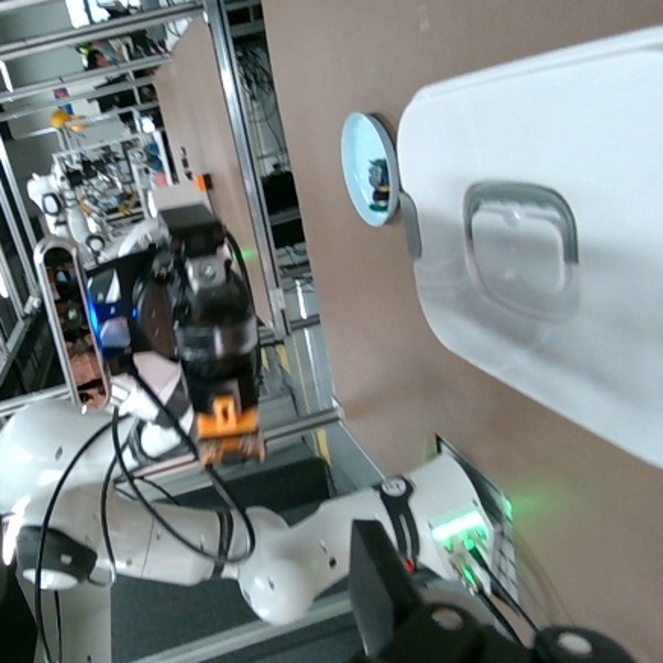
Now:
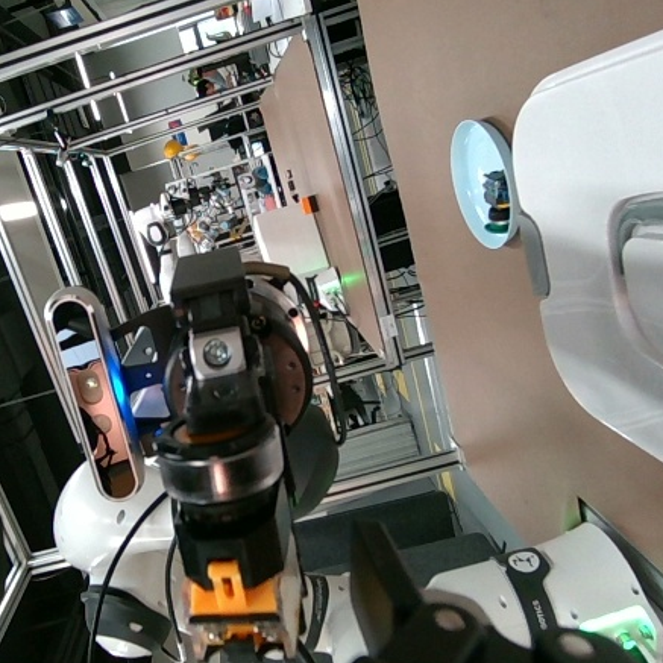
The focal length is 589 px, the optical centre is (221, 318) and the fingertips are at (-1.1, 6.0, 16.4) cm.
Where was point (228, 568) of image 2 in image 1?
[226, 399]
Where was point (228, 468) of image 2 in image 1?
[224, 335]
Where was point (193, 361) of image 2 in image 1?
[190, 276]
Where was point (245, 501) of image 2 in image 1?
[235, 360]
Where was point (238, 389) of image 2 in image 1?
[226, 291]
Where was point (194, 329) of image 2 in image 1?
[189, 256]
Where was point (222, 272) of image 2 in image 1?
[203, 217]
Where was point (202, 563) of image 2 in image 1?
[209, 401]
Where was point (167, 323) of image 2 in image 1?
[138, 264]
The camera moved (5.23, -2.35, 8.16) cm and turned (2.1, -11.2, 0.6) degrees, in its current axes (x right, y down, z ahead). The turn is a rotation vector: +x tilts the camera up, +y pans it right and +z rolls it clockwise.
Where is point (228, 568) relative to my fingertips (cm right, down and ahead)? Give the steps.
In image 1: (226, 399)
Lens distortion: small
Corrected for the turn = (226, 399) rotated by (-2.1, 11.2, -0.6) degrees = (344, 422)
Shift in y = 422 − 568 = -146 px
Pixels from centre = 422 − 318 = 104 px
Depth = (focal length × move down − pixels from centre × move ahead) / shift = (589 × (-2.35) − 104 × 8.16) / (-146) = (-1384.15 − 848.64) / (-146) = -2232.79 / (-146) = 15.3 cm
Right of the camera = (x − centre x) × depth / focal length = (228 − 221) × 15.3 / 589 = 0.2 cm
Down from the camera = (y − centre y) × depth / focal length = (568 − 318) × 15.3 / 589 = 6.5 cm
From the fingertips = (right, down, depth) − fingertips = (0.2, 6.5, 15.3) − (-1.1, 6.0, 16.4) = (1.3, 0.5, -1.1) cm
Between the fingers? yes
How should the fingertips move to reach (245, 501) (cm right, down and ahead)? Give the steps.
In image 1: (235, 360)
Lens distortion: small
Corrected for the turn = (235, 360) rotated by (-2.1, 11.2, -0.6) degrees = (353, 382)
Shift in y = 382 − 501 = -119 px
Pixels from centre = 382 − 318 = 64 px
Depth = (focal length × move down − pixels from centre × move ahead) / shift = (589 × (-2.35) − 64 × 8.16) / (-119) = (-1384.15 − 522.24) / (-119) = -1906.39 / (-119) = 16.0 cm
Right of the camera = (x − centre x) × depth / focal length = (245 − 221) × 16.0 / 589 = 0.7 cm
Down from the camera = (y − centre y) × depth / focal length = (501 − 318) × 16.0 / 589 = 5.0 cm
From the fingertips = (right, down, depth) − fingertips = (0.7, 5.0, 16.0) − (-1.1, 6.0, 16.4) = (1.8, -1.0, -0.4) cm
Between the fingers? yes
